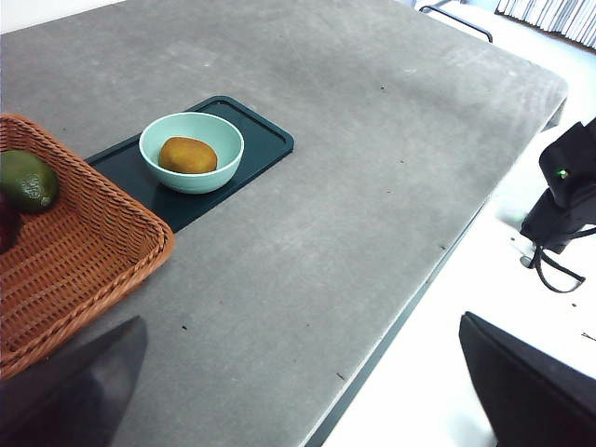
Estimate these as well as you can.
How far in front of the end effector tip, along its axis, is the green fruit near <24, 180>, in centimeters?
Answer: 31.4
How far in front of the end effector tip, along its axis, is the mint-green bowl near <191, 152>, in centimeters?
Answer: 40.3
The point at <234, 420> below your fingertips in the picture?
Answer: yes
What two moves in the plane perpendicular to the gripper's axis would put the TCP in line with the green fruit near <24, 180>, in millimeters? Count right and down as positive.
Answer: (-285, 38)
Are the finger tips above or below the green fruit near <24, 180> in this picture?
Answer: below
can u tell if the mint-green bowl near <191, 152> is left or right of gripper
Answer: left
